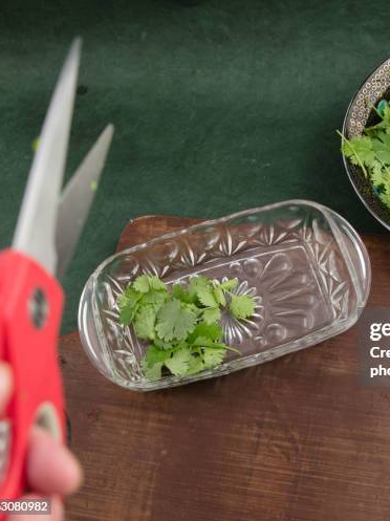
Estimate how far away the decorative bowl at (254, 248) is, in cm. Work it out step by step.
Endpoints: (81, 343), (367, 248)
Actual size ~ 19.5 cm
Size in pixels = sqrt((367 - 81)**2 + (343 - 248)**2) = 301 px
Focal length ~ 1090 px
Depth = focal length * actual size / size in pixels = 1090 * 19.5 / 301 = 70.6 cm
